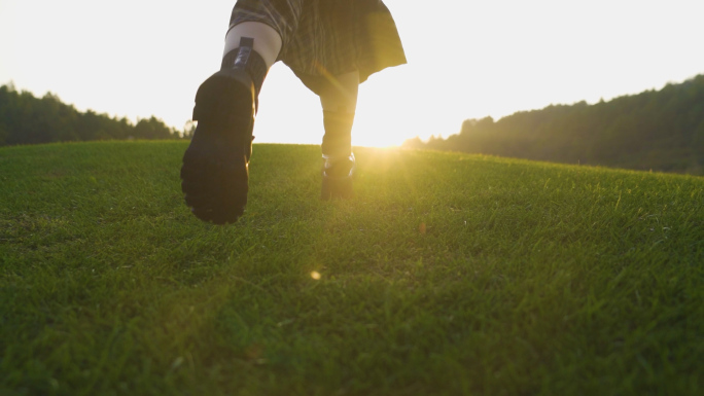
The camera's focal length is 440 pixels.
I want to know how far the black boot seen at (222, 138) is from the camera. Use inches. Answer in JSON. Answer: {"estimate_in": 27.4}
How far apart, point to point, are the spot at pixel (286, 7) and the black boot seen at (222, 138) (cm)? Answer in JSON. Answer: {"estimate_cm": 28.7}
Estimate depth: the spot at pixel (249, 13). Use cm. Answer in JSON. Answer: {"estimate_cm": 76.2}
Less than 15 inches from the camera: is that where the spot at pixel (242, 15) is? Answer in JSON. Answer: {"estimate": false}
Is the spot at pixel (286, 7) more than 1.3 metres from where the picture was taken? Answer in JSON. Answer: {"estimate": false}
